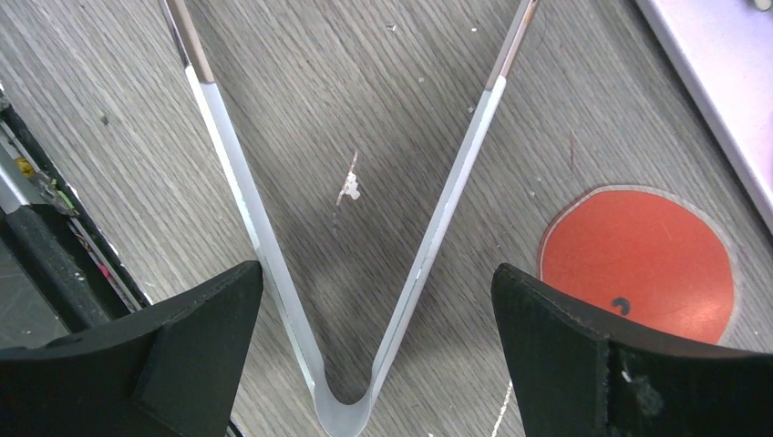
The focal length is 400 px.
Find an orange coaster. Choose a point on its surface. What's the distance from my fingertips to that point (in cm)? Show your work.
Where the fingertips would meet: pixel (373, 271), depth: about 14.9 cm
Orange coaster: pixel (634, 257), depth: about 16.6 cm
Forward = object depth - fingertip depth = 16.6 - 14.9 = 1.7 cm
Right of the fingertips: about 11.0 cm
Down from the fingertips: about -0.4 cm
Straight-line distance = sqrt(forward^2 + right^2 + down^2) = sqrt(1.7^2 + 11.0^2 + (-0.4)^2) = 11.1 cm
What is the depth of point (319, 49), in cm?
16.3
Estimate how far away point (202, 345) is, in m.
0.101
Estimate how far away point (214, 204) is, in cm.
16.6
